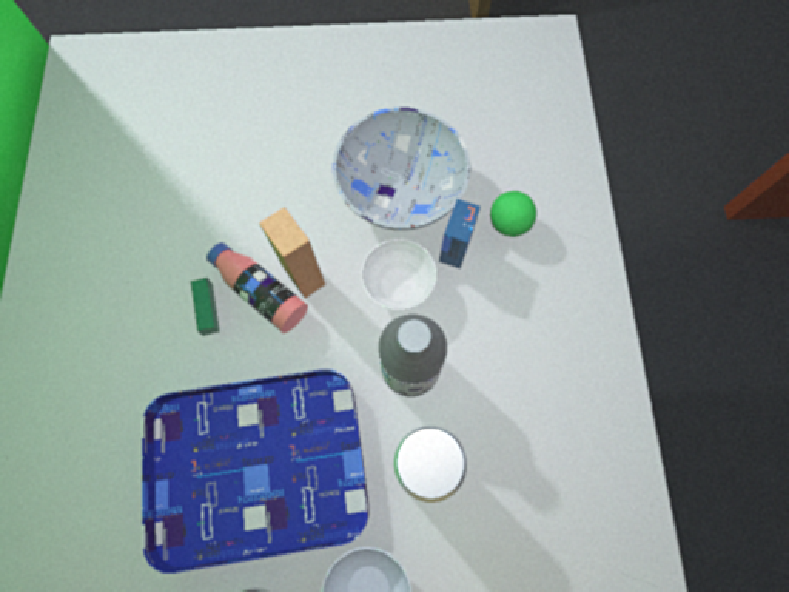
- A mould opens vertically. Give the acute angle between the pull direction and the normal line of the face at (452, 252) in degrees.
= 90
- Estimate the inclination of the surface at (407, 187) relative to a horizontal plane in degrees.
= 0
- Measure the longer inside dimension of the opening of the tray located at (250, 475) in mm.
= 227
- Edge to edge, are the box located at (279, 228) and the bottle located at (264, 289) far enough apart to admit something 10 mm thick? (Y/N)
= N
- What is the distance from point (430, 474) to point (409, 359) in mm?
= 104
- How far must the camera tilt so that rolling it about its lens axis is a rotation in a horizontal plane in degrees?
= 19
